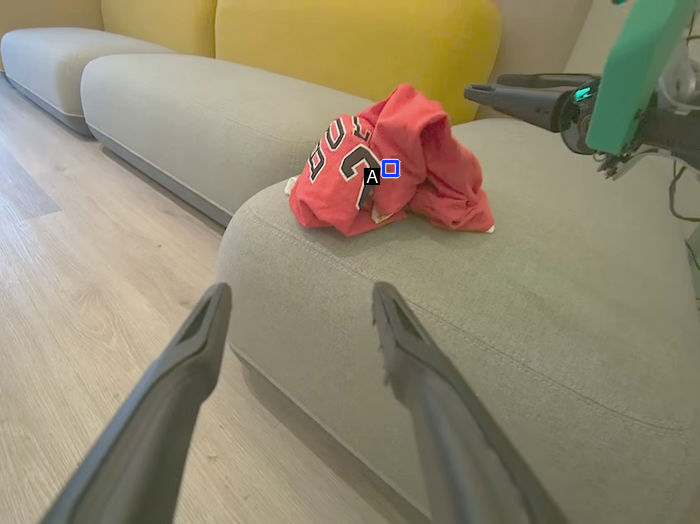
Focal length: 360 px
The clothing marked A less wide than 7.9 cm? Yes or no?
no
